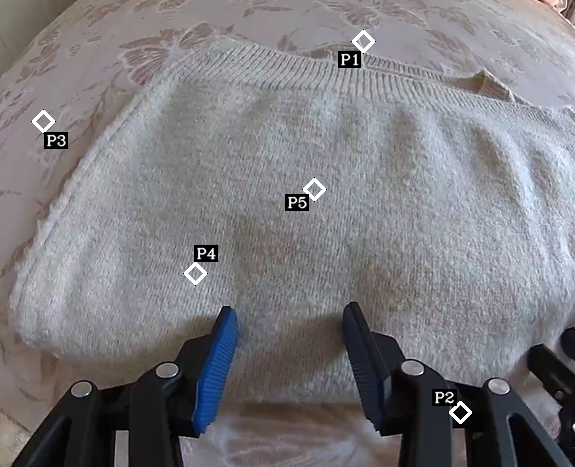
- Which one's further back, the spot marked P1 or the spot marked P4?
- the spot marked P1
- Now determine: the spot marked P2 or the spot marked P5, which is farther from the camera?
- the spot marked P5
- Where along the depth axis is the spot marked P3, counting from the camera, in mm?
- 227 mm
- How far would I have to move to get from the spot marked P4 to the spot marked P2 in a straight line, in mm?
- 118 mm
